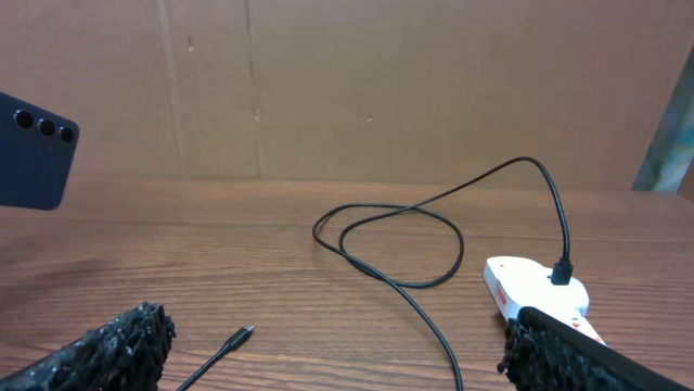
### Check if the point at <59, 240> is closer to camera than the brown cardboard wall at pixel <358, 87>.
yes

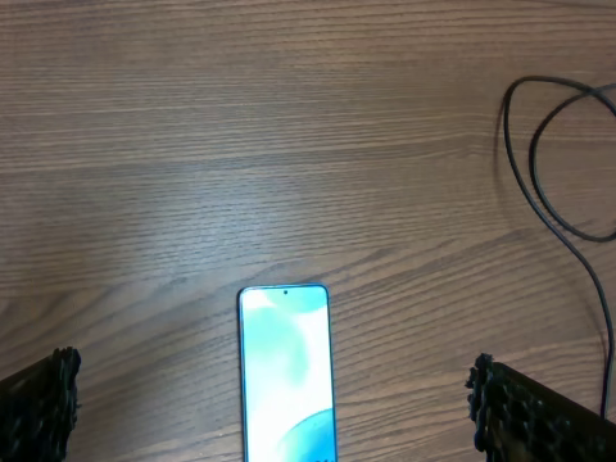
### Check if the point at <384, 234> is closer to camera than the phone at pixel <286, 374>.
no

